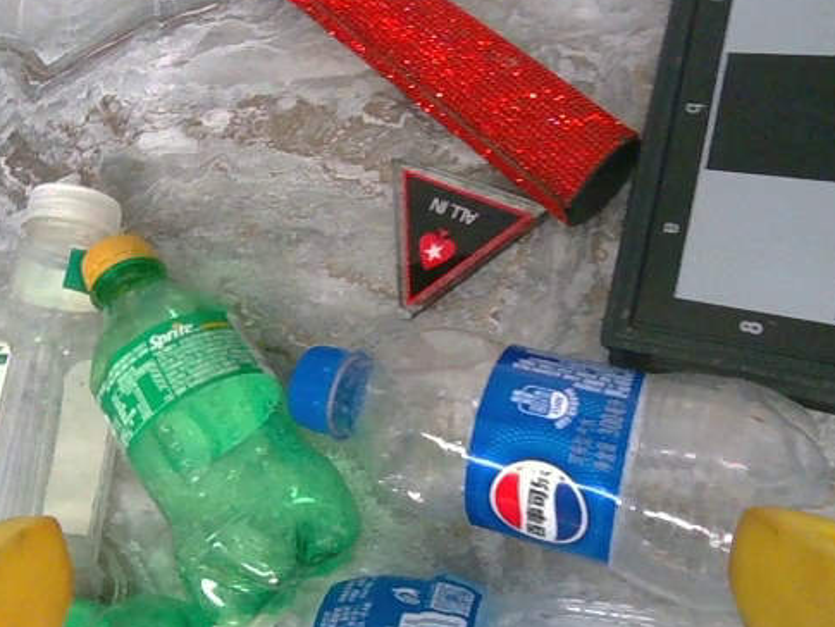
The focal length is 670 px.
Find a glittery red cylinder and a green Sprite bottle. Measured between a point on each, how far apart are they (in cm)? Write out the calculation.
Glittery red cylinder: at (539, 131), depth ≈ 22.7 cm
Green Sprite bottle: at (260, 510), depth ≈ 20.8 cm
Gap across the image ≈ 15.2 cm
Depth gap = 22.7 - 20.8 = 1.9 cm
Distance = √(gap across the image² + depth gap²) = √(15.2² + 1.9²) = 15.3 cm
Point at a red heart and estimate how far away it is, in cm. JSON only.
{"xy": [436, 247], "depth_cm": 26.3}
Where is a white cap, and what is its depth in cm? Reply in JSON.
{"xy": [57, 200], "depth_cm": 29.2}
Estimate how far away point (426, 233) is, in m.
0.266
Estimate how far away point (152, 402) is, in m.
0.226
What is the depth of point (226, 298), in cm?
30.1
